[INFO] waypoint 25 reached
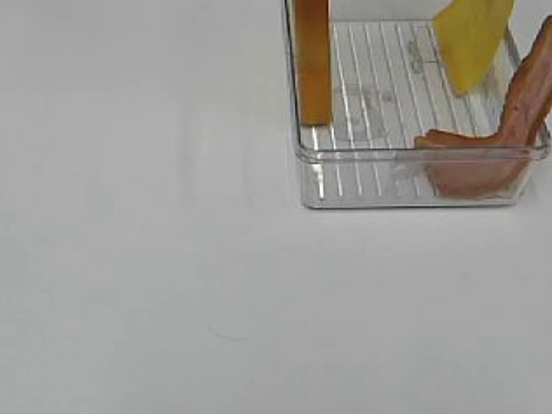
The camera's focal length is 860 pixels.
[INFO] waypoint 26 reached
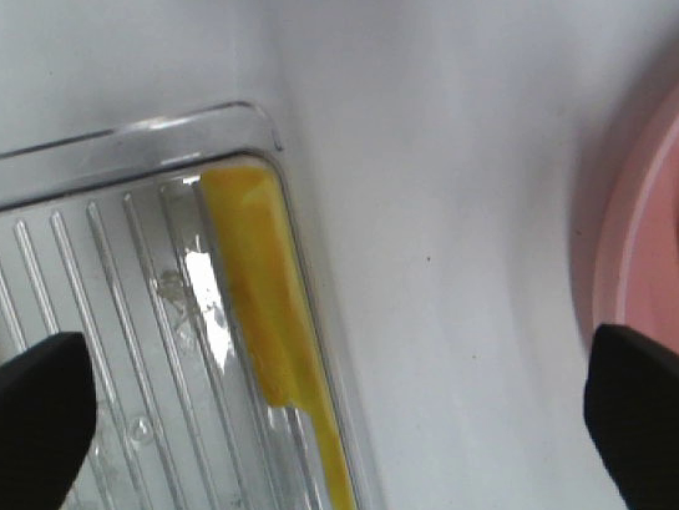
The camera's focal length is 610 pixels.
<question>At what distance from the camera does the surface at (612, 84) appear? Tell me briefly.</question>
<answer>Depth: 8.2 in.</answer>
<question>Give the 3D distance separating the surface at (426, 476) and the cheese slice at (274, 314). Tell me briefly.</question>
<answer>3.5 in</answer>
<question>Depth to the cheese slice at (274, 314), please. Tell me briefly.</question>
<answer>Close to 7.9 in.</answer>
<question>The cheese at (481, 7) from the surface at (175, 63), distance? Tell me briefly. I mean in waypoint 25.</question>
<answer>Somewhere around 7.7 in.</answer>
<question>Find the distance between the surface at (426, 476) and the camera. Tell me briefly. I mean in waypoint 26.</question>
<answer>Looks like 9.2 in.</answer>
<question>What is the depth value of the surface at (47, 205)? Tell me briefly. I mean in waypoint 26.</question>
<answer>Somewhere near 7.6 in.</answer>
